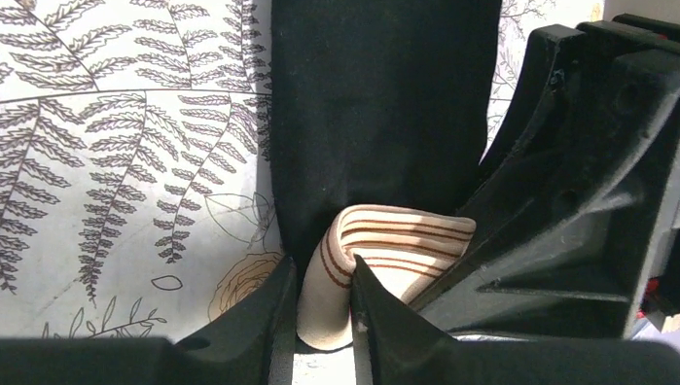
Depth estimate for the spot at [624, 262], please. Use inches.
Looks like 5.4 in.

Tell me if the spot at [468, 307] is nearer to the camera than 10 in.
yes

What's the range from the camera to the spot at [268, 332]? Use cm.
About 8.1 cm from the camera.

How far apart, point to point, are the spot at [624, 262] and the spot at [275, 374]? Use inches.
Estimated: 4.7 in.

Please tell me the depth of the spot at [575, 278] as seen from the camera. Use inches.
Estimated at 5.7 in.

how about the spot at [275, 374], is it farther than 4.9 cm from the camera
yes

